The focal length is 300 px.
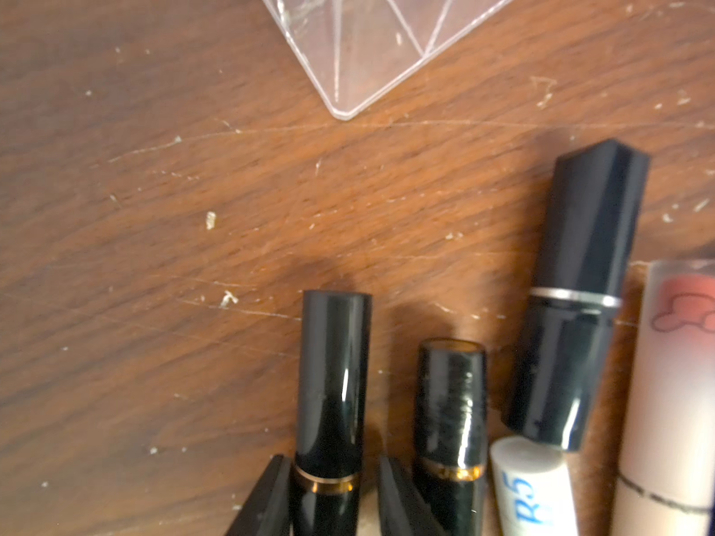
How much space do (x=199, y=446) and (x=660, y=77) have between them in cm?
18.1

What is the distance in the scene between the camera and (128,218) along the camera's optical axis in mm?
91

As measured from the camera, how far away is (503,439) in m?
0.10

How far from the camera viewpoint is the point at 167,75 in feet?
0.30

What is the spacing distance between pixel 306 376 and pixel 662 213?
0.395 feet

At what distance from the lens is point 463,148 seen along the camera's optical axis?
100 mm

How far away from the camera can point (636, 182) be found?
85 millimetres

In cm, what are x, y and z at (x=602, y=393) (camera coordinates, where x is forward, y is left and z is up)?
(10.4, -8.0, -3.9)

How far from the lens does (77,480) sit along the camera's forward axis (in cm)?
8.9

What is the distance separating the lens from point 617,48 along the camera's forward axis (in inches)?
4.11

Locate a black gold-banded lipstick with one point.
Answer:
[333, 370]

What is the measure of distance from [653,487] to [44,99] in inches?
8.34

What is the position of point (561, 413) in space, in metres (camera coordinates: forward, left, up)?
(0.083, -0.054, -0.037)

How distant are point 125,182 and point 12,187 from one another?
0.119ft

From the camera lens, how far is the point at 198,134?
9.3 centimetres
